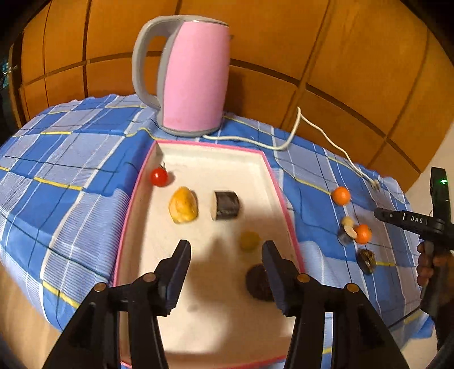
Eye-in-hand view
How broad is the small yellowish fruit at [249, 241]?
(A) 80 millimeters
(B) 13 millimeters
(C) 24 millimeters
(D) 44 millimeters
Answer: (C)
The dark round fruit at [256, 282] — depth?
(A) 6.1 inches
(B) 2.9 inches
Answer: (A)
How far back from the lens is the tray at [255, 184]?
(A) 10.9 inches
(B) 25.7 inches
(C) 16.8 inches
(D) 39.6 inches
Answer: (A)
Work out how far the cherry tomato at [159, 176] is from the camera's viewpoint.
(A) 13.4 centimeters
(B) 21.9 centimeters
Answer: (B)
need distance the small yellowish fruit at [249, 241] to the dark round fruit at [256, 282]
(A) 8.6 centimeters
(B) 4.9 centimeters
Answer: (B)
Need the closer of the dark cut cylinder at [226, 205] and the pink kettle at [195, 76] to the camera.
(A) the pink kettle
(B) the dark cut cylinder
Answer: (B)
